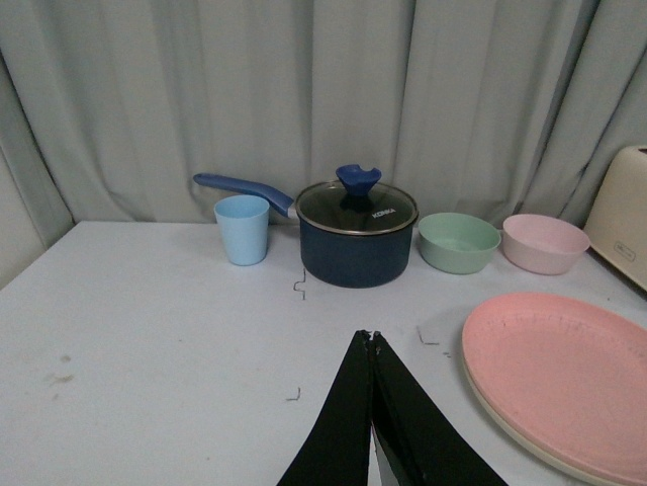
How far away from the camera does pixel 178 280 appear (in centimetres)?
55.6

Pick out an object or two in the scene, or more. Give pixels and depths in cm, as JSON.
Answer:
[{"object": "pink plate", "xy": [566, 377], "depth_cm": 40.7}]

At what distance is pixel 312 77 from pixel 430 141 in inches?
7.37

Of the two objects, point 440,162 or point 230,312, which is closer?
point 230,312

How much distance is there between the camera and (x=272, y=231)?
2.203 ft

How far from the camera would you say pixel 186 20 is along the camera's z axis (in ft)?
1.67

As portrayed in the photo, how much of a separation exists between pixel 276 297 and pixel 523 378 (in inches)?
11.79

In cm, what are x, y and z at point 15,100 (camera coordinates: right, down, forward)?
(-42.7, -20.5, 55.5)

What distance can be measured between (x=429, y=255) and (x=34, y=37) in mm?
594

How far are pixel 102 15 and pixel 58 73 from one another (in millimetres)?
102

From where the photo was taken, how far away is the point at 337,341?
0.46 m

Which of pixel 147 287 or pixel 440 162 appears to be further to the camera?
pixel 440 162

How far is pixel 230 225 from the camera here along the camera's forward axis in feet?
1.79

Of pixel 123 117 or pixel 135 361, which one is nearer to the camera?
pixel 135 361

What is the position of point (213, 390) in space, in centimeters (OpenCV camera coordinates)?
(-10.9, 14.1, 40.1)

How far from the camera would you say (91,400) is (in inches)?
15.36

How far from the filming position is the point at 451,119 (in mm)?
557

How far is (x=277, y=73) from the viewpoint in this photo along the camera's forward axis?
54.4 cm
